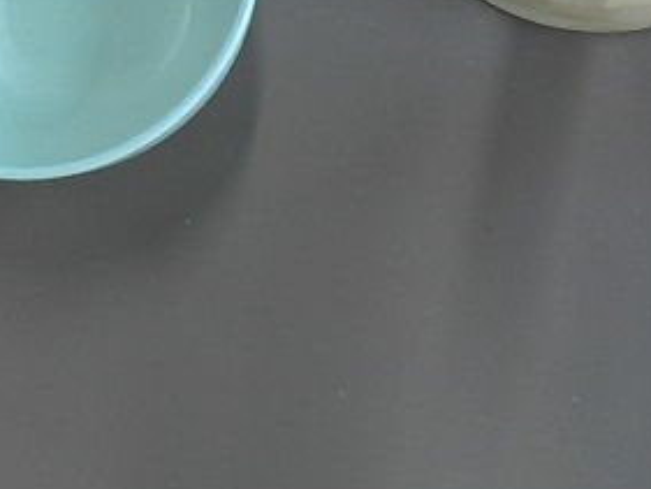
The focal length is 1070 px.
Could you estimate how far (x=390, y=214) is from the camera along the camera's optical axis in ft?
1.151

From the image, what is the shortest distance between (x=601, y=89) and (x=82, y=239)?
178mm

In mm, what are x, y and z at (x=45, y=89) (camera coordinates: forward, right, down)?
(359, -92, -51)

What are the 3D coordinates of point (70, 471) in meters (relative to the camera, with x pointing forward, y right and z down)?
(0.355, -0.085, 0.075)

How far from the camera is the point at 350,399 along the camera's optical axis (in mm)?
347

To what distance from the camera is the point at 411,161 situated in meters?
0.352

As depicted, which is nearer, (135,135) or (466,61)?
(135,135)

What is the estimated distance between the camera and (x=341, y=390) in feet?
1.140

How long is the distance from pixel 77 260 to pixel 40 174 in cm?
6.1

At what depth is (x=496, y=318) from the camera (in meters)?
0.344

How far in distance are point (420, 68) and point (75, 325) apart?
143 mm

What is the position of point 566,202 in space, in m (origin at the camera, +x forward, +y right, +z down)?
(0.345, 0.078, -0.013)

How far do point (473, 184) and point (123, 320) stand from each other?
0.407ft

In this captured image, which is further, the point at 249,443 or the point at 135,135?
the point at 249,443

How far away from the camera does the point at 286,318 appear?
351mm

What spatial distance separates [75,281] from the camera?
360 millimetres

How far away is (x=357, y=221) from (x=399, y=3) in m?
0.073

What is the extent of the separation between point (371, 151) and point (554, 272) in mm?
71

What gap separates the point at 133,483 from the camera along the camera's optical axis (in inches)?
13.86

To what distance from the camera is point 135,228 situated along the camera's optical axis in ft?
1.178

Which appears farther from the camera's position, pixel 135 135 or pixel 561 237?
pixel 561 237
